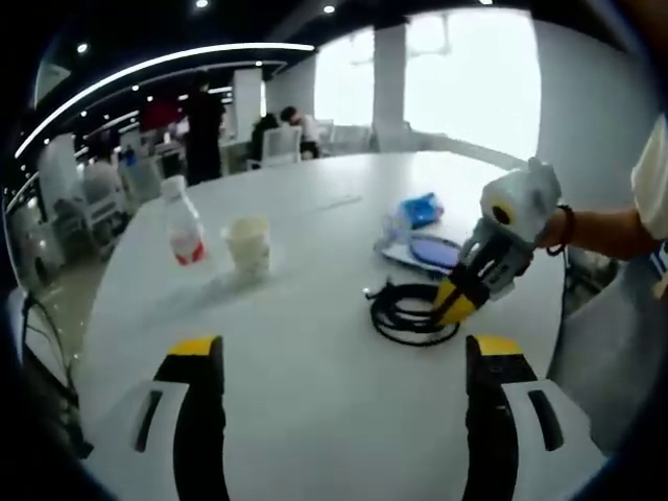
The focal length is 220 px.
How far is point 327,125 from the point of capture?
2.736 m

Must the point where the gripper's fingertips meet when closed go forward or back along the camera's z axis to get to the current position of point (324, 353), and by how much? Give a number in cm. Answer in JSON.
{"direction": "forward", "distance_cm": 9.6}

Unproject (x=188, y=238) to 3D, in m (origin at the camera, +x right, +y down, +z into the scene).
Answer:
(-0.196, -0.009, 0.231)

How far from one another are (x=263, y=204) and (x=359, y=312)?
1.442 ft

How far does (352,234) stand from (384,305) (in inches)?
7.87

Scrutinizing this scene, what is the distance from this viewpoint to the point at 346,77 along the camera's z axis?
296.0 centimetres

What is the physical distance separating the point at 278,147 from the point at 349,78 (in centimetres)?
215.8

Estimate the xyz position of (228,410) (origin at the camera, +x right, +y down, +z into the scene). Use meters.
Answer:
(-0.112, 0.161, 0.149)

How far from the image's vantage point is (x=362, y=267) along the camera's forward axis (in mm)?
351

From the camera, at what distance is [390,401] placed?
0.171 metres

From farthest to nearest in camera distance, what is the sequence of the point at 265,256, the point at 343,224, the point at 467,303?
1. the point at 343,224
2. the point at 265,256
3. the point at 467,303

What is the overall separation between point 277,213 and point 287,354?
1.252 feet

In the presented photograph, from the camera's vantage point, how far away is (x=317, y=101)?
3.702 m

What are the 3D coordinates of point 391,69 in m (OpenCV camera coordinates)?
(0.661, -2.365, 2.227)

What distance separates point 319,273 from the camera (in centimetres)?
33.6

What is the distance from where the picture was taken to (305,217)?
0.503 meters

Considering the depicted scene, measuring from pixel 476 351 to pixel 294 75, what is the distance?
564.3cm

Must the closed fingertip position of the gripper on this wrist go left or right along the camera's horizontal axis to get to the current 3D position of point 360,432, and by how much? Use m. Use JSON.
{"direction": "right", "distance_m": 0.018}

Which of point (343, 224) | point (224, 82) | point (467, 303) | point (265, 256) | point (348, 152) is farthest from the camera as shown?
point (224, 82)

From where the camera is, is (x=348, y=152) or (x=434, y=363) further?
(x=348, y=152)

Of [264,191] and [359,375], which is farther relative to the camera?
[264,191]

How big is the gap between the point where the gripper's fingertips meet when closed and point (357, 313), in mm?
152

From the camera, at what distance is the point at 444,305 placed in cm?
21.6

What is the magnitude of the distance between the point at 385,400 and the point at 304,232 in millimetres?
348

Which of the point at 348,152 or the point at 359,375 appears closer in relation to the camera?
the point at 359,375

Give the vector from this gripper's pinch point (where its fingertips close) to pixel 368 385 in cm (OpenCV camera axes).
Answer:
(2.9, 8.9, 6.3)

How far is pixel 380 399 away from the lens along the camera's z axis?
0.569 ft
